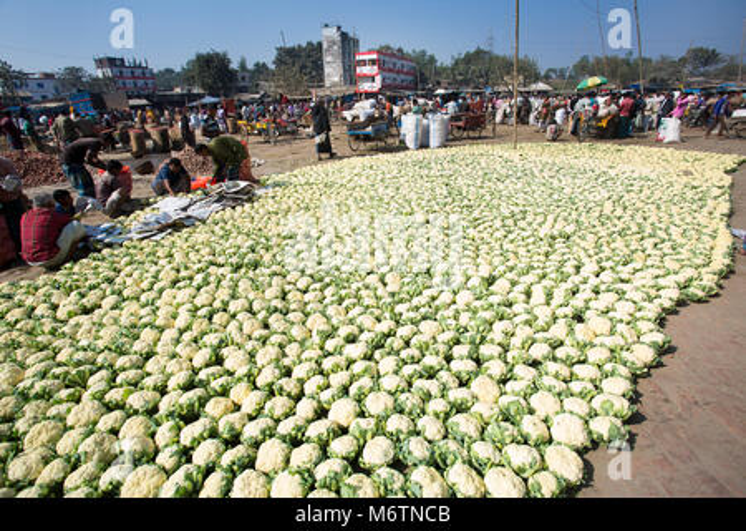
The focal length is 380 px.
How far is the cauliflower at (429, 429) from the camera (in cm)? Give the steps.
Edges: (417, 428), (444, 428)
True size ≈ 18.0 cm
Size in the image = 444 − 417 = 27 px
Distance = focal length × true size ÷ size in the image = 380 × 18.0 ÷ 27 = 253.3 cm
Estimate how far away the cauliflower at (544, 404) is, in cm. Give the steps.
Edges: (529, 403), (560, 403)
True size ≈ 21.8 cm
Size in the image = 560 − 529 = 31 px
Distance = focal length × true size ÷ size in the image = 380 × 21.8 ÷ 31 = 267.2 cm
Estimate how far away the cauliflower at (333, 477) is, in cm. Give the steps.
Edges: (313, 472), (352, 472)
True size ≈ 22.8 cm
Size in the image = 352 − 313 = 39 px
Distance = focal length × true size ÷ size in the image = 380 × 22.8 ÷ 39 = 222.2 cm
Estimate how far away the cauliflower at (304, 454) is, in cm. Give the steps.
Edges: (289, 457), (323, 457)
True size ≈ 20.9 cm
Size in the image = 323 − 289 = 34 px
Distance = focal length × true size ÷ size in the image = 380 × 20.9 ÷ 34 = 233.6 cm
